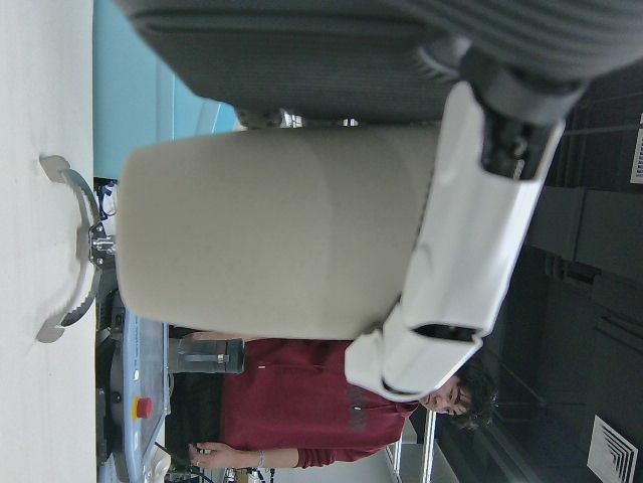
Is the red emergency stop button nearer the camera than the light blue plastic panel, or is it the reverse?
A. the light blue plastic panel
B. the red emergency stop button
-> A
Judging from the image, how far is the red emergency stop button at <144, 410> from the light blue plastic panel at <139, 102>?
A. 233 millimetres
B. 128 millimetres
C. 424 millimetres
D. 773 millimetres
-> C
